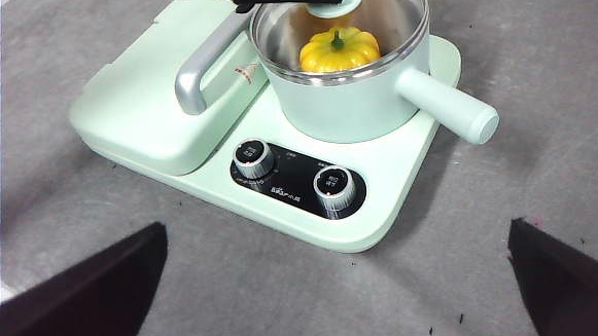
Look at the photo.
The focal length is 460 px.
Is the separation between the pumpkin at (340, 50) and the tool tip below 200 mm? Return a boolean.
False
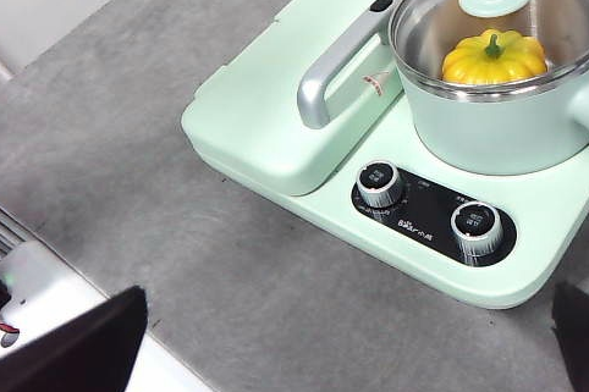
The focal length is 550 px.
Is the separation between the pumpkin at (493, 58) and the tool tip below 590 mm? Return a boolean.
True
